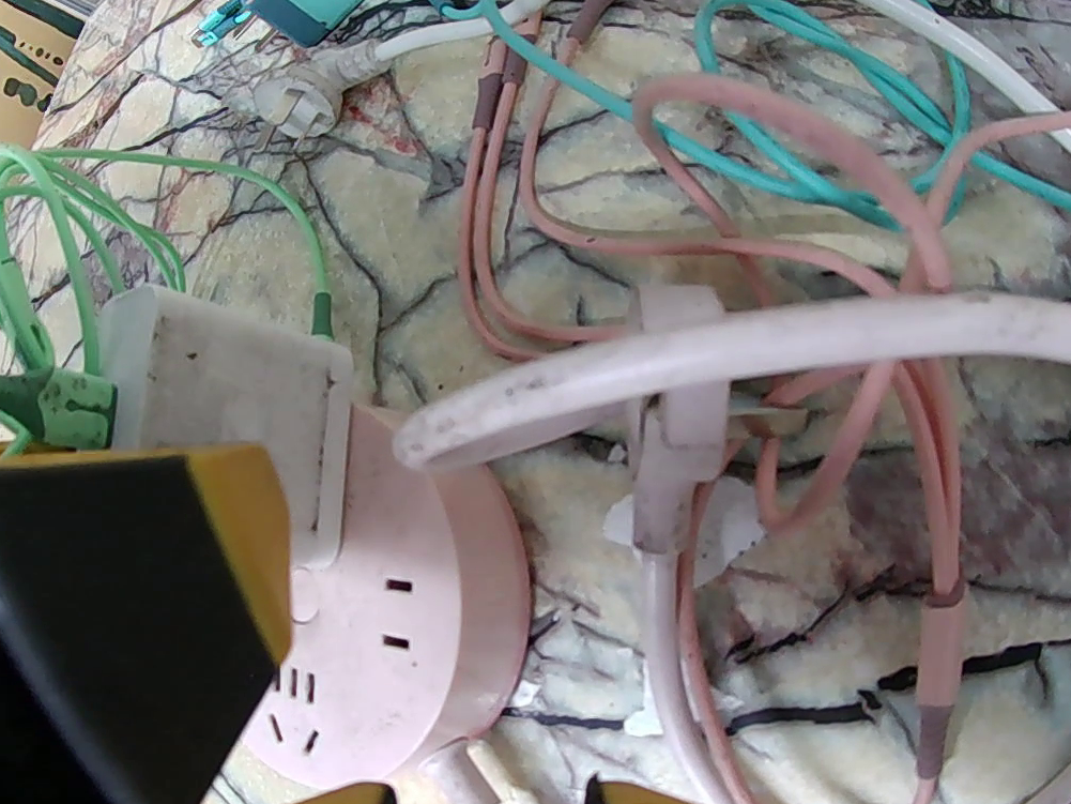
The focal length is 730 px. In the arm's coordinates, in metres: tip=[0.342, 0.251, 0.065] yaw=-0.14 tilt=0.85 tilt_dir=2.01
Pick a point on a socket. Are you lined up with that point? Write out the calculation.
Socket: at (414, 617)
Spot straight below the gripper: (655, 687)
Gap right in the image ≈ -0.046 m
Gap up in the image ≈ 0.015 m
Image right, in the arm's axes = (cos(yaw), sin(yaw)) = (cos(-0.14), sin(-0.14)) = (0.990, -0.140)
Image up, in the arm's axes = (-sin(yaw), cos(yaw)) = (0.140, 0.990)
Move = gap right × image right + gap up × image up = -0.046 × (0.990, -0.140) + 0.015 × (0.140, 0.990) = (-0.043, 0.021) m
New position = tip + move = (0.342, 0.251) + (-0.043, 0.021) = (0.299, 0.272) m
Distance to move = √((-0.043)² + 0.021²) = 0.048 m
Lined up (within 0.02 m)? 0.048 ≥ 0.02, so no
